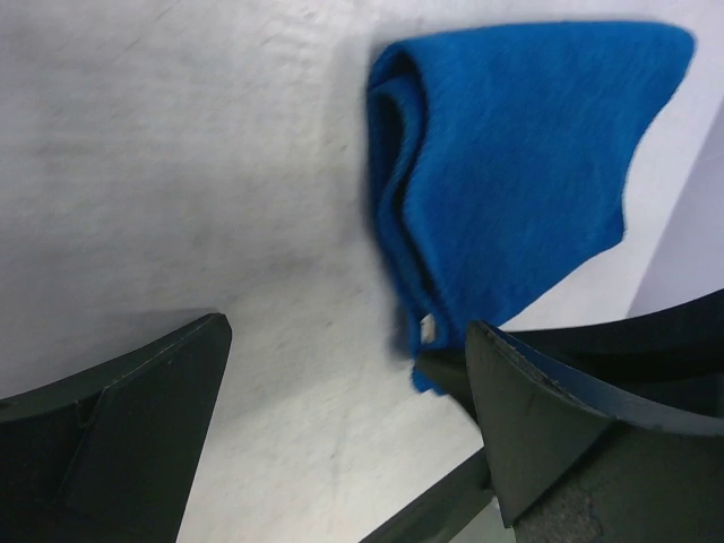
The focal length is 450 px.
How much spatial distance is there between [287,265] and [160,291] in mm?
46

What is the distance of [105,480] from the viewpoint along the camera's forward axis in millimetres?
81

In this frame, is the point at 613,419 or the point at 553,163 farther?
the point at 553,163

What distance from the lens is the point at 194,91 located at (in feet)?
0.39

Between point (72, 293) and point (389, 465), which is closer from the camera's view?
point (72, 293)

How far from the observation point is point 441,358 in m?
0.20

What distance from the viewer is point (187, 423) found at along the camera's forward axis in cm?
11.8

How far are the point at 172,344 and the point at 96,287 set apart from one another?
0.095 ft

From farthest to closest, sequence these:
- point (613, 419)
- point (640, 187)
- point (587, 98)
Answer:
point (640, 187) → point (587, 98) → point (613, 419)

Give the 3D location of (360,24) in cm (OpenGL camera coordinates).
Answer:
(0.0, 8.2, -14.3)

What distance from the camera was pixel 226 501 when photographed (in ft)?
0.64

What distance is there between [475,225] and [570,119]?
8.1 centimetres

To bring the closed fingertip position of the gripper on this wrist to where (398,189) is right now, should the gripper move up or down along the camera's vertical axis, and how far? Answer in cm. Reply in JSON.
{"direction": "up", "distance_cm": 5.0}

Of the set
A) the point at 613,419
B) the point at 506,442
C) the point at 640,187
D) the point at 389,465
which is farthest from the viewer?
the point at 640,187

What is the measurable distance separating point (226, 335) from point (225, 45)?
0.288 feet

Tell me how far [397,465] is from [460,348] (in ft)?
0.44

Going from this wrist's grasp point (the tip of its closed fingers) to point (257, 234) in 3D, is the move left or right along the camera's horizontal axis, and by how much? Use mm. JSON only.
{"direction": "left", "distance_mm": 29}

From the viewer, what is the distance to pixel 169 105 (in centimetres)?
11.4

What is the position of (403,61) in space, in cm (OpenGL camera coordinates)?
(1.5, 7.1, -14.7)

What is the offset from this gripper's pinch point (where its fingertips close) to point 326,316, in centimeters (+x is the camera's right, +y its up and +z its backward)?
(-0.9, 0.0, -4.0)

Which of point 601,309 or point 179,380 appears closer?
point 179,380

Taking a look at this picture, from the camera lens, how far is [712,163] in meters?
0.59

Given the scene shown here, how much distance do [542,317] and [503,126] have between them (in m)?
0.23

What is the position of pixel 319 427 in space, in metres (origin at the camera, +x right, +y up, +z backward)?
(-0.020, -0.074, -0.219)

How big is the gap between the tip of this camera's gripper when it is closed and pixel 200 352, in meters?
0.05

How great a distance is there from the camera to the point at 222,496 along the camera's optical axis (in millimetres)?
190

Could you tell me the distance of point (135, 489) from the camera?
91mm
